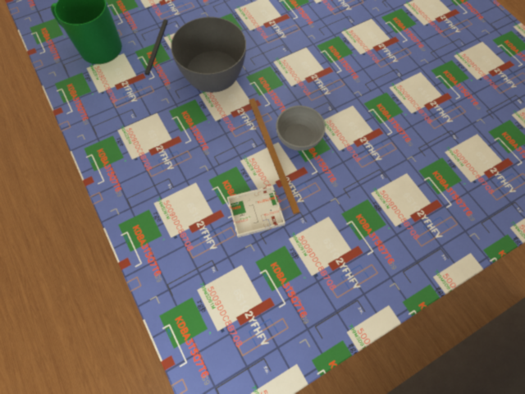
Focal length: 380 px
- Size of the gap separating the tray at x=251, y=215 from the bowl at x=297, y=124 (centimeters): 8.2 cm
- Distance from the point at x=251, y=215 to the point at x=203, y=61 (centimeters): 38.1 cm
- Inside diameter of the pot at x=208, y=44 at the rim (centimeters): 14.8 cm
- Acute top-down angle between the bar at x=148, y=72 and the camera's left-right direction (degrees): 81 deg
